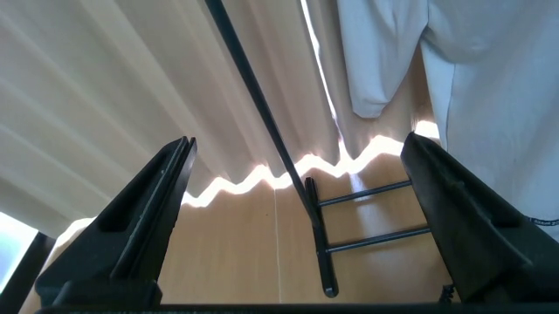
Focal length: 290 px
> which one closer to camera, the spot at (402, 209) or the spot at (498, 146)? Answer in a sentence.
The spot at (498, 146) is the nearer one.
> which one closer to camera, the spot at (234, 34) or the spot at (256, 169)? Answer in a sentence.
The spot at (234, 34) is the nearer one.
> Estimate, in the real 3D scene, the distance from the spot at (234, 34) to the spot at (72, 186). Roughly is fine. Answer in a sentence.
The distance is about 106 centimetres.
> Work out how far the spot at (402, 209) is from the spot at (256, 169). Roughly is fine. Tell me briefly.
Around 55 centimetres.
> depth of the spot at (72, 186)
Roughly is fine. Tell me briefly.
Approximately 114 centimetres.
